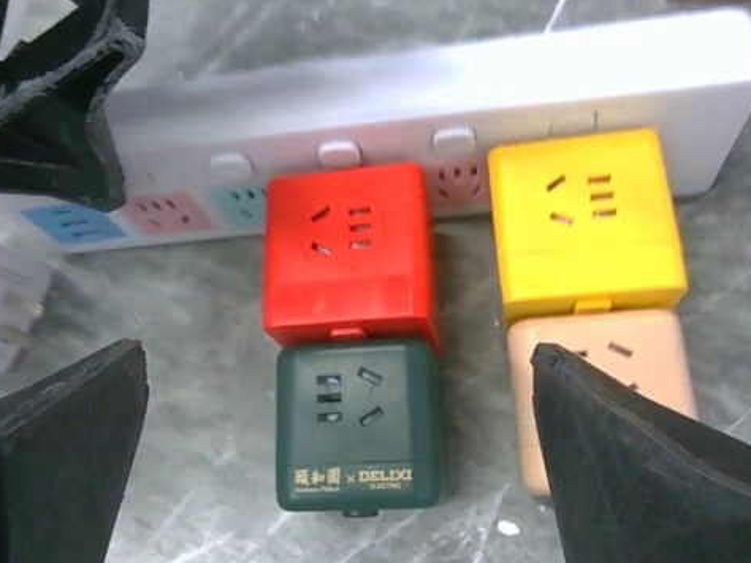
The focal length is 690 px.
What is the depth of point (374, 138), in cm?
24.8
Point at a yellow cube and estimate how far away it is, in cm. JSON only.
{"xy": [580, 194], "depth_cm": 23.7}
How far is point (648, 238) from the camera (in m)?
0.228
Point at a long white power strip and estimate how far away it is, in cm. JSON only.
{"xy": [217, 132], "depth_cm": 25.1}
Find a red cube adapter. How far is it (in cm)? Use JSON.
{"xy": [347, 283], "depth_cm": 23.9}
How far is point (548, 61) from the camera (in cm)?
23.5
